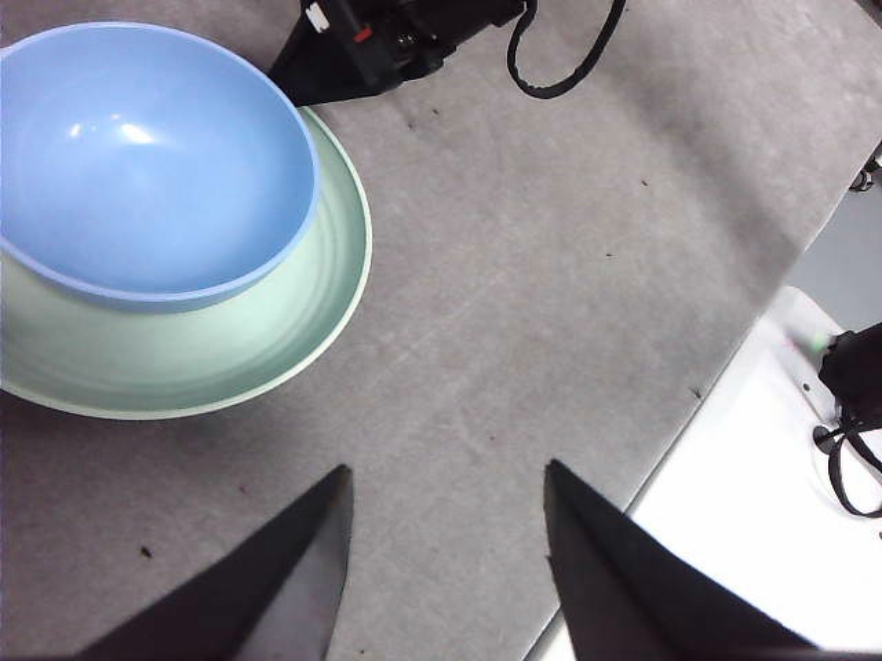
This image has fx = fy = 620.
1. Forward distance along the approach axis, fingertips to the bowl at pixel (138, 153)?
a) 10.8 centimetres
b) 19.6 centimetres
b
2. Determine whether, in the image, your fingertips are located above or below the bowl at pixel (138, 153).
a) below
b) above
a
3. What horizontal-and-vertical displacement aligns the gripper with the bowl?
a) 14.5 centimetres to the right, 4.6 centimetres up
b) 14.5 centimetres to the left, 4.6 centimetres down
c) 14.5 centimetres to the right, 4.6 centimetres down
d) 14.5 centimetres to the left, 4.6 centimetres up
d
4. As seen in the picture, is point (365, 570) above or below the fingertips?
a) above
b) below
b
